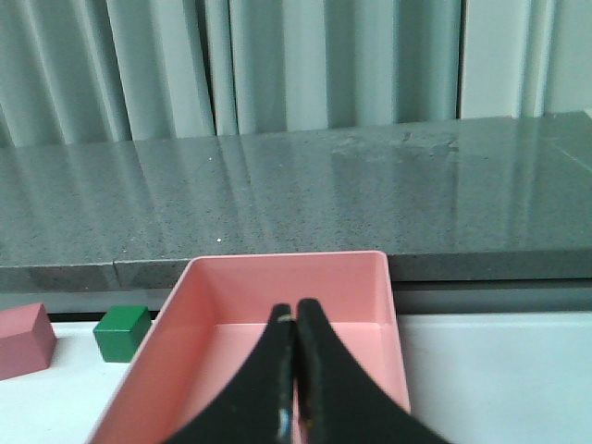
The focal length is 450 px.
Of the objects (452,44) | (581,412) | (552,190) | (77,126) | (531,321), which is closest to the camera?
(581,412)

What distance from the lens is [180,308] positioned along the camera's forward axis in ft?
1.675

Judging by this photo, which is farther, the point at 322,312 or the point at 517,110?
the point at 517,110

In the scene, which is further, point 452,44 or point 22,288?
point 452,44

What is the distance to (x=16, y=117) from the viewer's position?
3.995 ft

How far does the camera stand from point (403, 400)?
0.352 metres

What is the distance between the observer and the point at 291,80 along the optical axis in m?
1.128

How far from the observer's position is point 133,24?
1090mm

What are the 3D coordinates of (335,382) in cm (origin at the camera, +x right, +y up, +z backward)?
(0.7, -2.9, -7.7)

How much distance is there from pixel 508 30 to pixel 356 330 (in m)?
0.795

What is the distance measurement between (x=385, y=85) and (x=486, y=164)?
37.3 centimetres

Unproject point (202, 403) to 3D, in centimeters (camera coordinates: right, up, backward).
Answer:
(-9.5, -20.2, -48.1)

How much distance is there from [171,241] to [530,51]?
2.878ft

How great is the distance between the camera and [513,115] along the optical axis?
1.070 metres

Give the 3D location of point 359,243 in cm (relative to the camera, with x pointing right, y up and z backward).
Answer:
(8.4, -4.1, -57.9)

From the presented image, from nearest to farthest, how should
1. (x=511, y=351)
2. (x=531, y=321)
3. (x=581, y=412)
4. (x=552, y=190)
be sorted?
(x=581, y=412) → (x=511, y=351) → (x=531, y=321) → (x=552, y=190)

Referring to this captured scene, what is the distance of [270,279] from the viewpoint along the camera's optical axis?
0.562m

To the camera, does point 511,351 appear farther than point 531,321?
No

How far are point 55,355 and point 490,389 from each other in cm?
51.7

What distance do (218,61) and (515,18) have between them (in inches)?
26.14

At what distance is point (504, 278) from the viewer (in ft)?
1.799

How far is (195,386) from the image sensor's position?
0.504 m

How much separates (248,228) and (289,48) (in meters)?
0.616
